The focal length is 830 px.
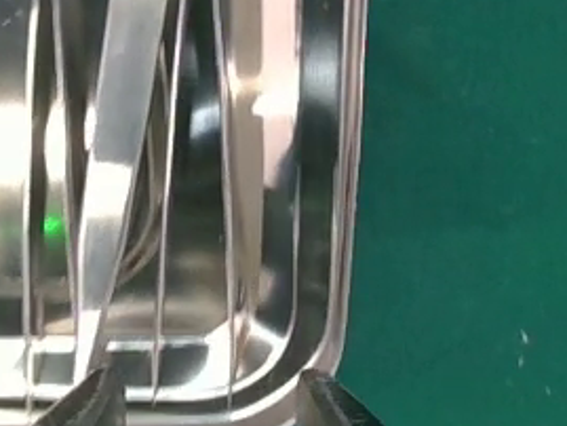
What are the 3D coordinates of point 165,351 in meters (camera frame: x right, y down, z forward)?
(-0.027, 0.031, 0.185)

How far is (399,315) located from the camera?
0.608 ft

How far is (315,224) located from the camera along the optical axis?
171mm

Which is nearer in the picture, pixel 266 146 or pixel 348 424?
pixel 348 424

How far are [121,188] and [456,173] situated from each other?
66mm

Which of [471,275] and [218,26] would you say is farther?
[471,275]

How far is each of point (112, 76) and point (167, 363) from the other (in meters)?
0.070

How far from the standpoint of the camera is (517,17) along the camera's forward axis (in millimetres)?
156

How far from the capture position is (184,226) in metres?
0.171

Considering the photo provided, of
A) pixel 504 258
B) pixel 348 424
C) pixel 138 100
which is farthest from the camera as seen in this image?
pixel 504 258

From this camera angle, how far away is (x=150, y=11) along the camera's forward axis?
0.480 ft

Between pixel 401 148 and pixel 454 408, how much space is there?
6.7cm

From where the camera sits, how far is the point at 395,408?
196 millimetres

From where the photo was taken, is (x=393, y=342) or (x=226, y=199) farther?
(x=393, y=342)

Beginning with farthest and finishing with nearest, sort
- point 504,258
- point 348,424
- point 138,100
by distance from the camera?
1. point 504,258
2. point 138,100
3. point 348,424

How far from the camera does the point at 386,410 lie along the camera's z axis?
0.196 m

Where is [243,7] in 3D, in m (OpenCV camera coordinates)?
(-0.007, -0.036, 0.150)

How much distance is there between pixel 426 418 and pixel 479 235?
0.050 m

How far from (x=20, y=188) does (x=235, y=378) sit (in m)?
0.064

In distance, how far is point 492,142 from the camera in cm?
16.7

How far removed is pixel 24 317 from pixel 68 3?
71mm

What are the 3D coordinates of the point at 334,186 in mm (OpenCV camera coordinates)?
(10, -5, 167)

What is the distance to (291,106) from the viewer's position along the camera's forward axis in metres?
0.159
